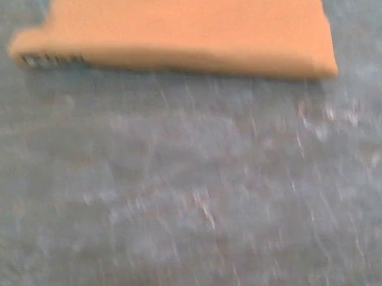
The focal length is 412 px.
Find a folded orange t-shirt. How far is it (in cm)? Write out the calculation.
Position in the image: (187, 1)
Edges: (53, 1), (320, 1)
Span in pixels = 320 − 53 = 267 px
True span ≈ 18.6 cm
Depth = focal length × true span ÷ span in pixels = 412 × 18.6 ÷ 267 = 28.7 cm
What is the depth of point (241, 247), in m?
0.19
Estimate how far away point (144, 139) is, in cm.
23.6
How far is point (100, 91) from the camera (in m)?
0.26
